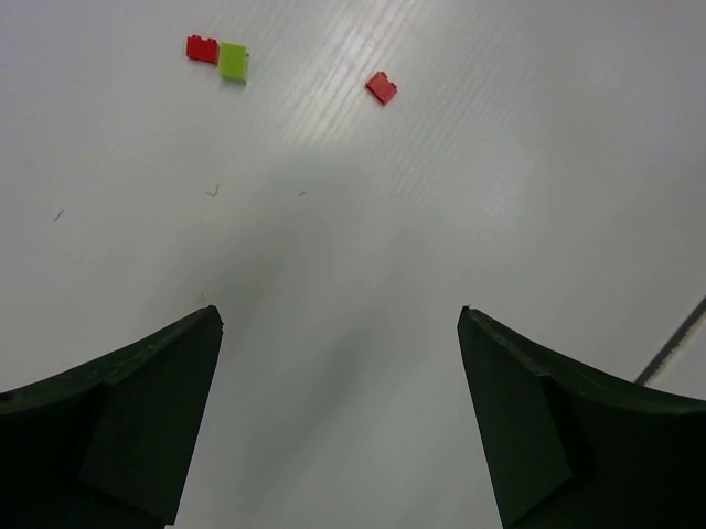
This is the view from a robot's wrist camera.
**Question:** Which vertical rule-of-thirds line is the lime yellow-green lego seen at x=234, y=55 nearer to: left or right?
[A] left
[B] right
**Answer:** A

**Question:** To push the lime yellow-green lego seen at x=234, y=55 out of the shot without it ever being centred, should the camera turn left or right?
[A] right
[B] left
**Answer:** A

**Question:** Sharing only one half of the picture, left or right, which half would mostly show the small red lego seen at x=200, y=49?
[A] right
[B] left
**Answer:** B

